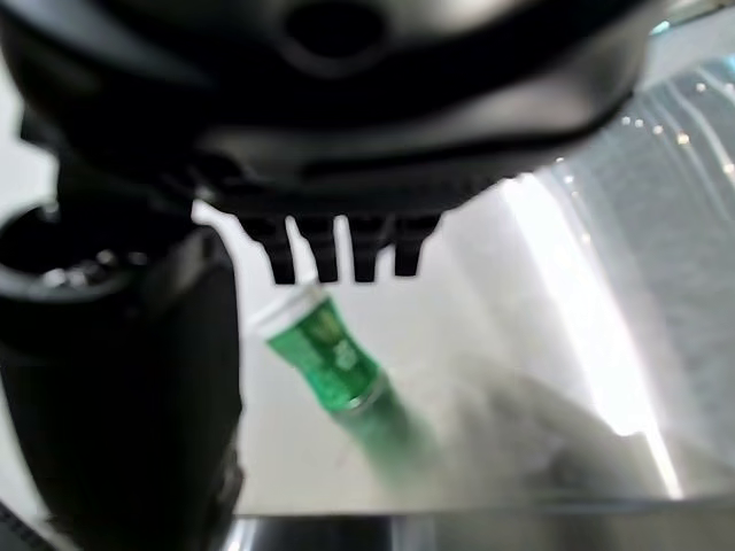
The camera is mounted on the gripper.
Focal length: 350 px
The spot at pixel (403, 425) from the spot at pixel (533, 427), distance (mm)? Approx. 66 millimetres.
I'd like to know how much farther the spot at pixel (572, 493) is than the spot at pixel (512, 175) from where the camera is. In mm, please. Approx. 70 millimetres.
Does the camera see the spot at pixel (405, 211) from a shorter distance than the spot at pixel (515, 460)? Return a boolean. True
